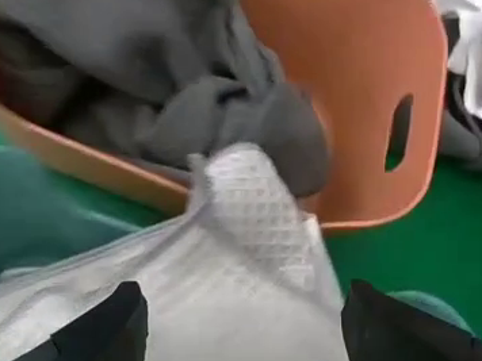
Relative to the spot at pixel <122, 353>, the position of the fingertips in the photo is higher.
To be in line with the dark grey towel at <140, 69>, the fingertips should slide 4.7cm left.
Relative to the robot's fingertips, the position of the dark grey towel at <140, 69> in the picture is higher.
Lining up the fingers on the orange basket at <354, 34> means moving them 9.9cm right and 8.1cm up.
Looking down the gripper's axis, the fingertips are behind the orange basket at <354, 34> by 25.2cm.
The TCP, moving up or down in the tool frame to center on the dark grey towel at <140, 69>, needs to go 5.6cm up.
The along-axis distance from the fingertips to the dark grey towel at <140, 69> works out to 17.1cm.
